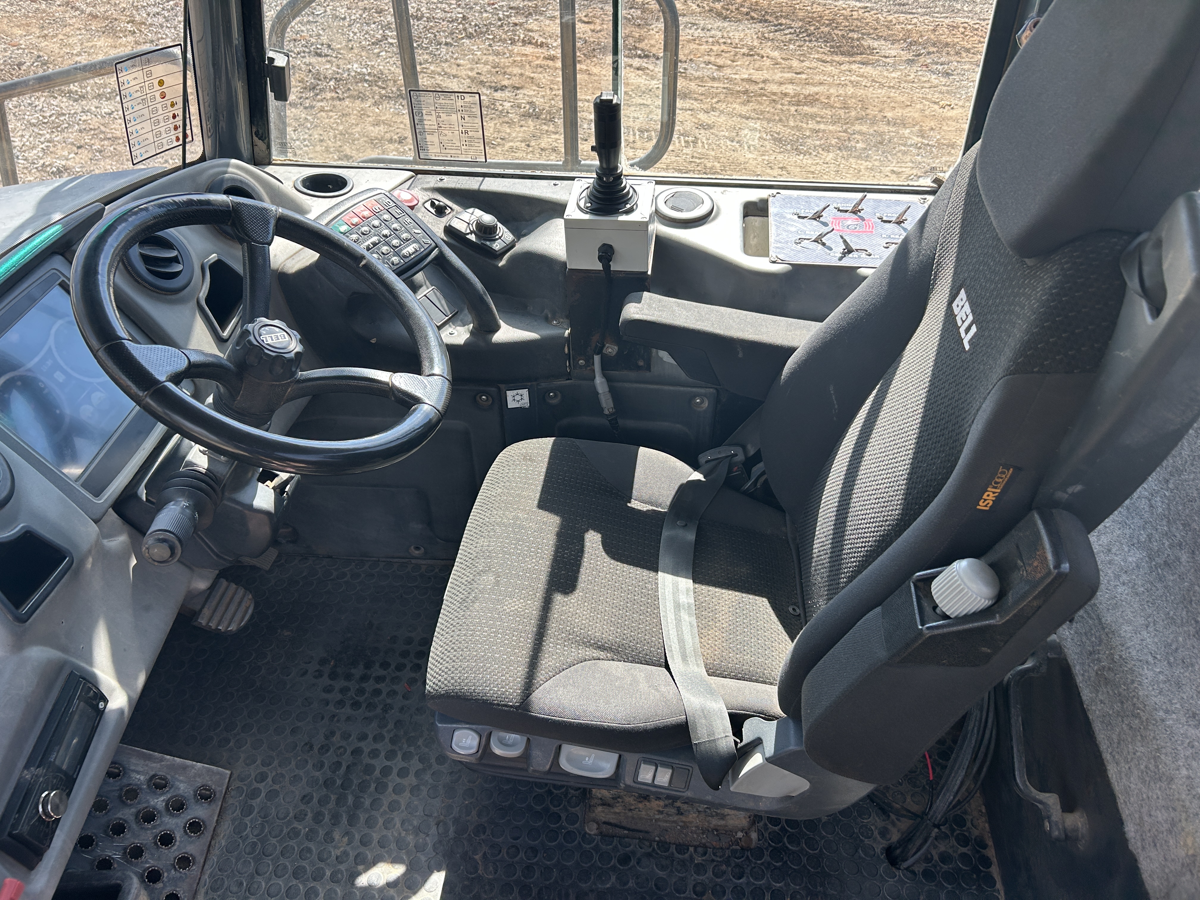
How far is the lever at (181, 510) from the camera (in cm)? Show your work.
Endpoints: (200, 468), (160, 565)
True size ≈ 12.7 cm
Size in pixels = √((200 - 160)² + (565 - 468)²) = 105 px
Focal length ≈ 900 px
Distance = focal length × true size / size in pixels = 900 × 12.7 / 105 = 108.9 cm
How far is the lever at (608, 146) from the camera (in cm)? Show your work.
Endpoints: (611, 92), (598, 214)
True size ≈ 19.0 cm
Size in pixels = √((611 - 598)² + (214 - 92)²) = 123 px
Distance = focal length × true size / size in pixels = 900 × 19.0 / 123 = 139.0 cm
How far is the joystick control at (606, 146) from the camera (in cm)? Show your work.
Endpoints: (612, 92), (599, 214)
True size ≈ 17.4 cm
Size in pixels = √((612 - 599)² + (214 - 92)²) = 123 px
Distance = focal length × true size / size in pixels = 900 × 17.4 / 123 = 127.3 cm
